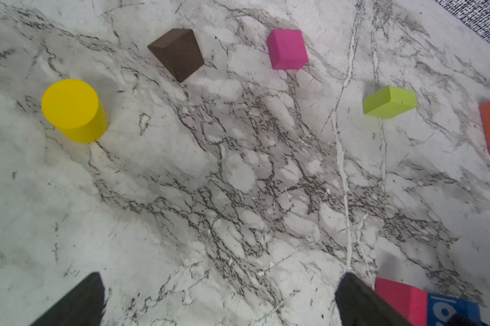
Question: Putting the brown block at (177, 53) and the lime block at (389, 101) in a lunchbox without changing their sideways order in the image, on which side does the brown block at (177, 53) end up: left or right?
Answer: left

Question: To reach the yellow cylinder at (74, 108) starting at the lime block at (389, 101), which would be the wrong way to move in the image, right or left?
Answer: right

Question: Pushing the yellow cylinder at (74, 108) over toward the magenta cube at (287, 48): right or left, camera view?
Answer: right

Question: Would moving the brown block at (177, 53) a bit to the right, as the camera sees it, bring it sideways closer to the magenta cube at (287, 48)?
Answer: yes

